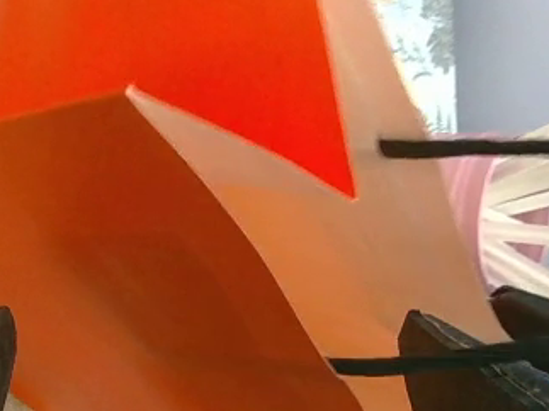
### More than 1400 millimeters between the camera and the spot at <444, 48>?
A: Yes
B: No
B

### Find the distance between the spot at <396, 46> and the spot at <357, 376>.
A: 492 millimeters
B: 759 millimeters
A

### The spot at <350, 408> is how far from the camera?
A: 280 millimeters
B: 74 millimeters
C: 144 millimeters
C

